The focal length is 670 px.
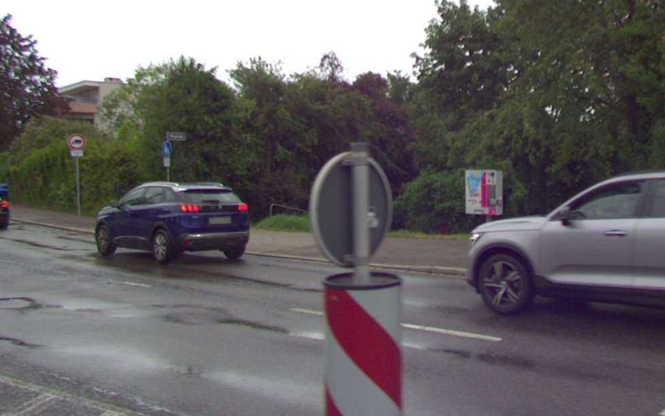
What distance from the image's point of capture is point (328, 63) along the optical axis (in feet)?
131

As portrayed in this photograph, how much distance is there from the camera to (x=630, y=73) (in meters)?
14.6

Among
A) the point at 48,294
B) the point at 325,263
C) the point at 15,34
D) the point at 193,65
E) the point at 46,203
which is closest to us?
the point at 48,294

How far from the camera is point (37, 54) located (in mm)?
61351

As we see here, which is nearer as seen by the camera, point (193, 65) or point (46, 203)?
point (193, 65)

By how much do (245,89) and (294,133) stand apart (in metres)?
3.37

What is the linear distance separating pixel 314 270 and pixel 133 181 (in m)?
17.7

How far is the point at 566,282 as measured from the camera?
23.0 feet

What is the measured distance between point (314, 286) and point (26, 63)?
192ft

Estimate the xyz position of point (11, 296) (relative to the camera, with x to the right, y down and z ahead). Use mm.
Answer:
(-4458, 1203, 10107)

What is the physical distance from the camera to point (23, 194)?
42.6 m

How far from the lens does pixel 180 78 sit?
89.5ft

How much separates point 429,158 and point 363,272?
26.8 m

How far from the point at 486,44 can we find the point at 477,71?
178 centimetres

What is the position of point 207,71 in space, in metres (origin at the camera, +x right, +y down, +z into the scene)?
(-5.04, -5.49, 28.30)

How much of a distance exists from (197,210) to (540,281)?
7.55m

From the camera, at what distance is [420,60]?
1248 inches

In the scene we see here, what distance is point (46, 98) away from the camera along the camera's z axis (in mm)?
60714

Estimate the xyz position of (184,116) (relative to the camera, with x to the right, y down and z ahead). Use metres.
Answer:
(-5.64, -3.45, 26.76)

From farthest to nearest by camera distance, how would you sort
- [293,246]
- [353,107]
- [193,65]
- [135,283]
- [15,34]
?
[15,34], [353,107], [193,65], [293,246], [135,283]

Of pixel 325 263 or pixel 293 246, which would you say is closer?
pixel 325 263

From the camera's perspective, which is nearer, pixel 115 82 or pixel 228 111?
pixel 228 111

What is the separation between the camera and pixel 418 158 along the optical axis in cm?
3889
